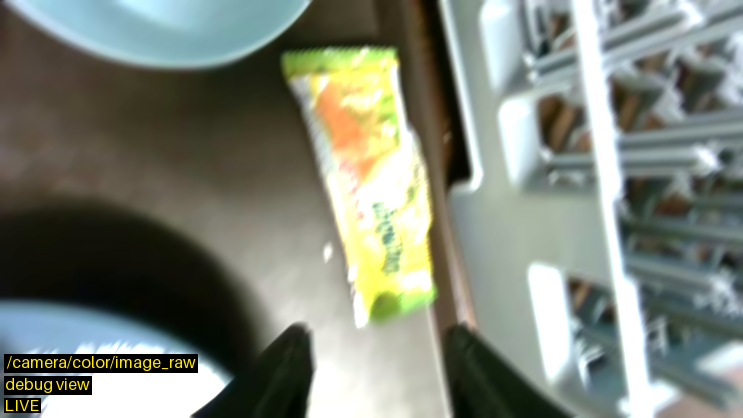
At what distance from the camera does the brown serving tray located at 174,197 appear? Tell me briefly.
175mm.
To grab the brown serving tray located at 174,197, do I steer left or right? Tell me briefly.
I'd say left.
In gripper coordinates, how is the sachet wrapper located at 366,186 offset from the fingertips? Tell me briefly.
Looks like 3mm left, 0mm up and 102mm forward.
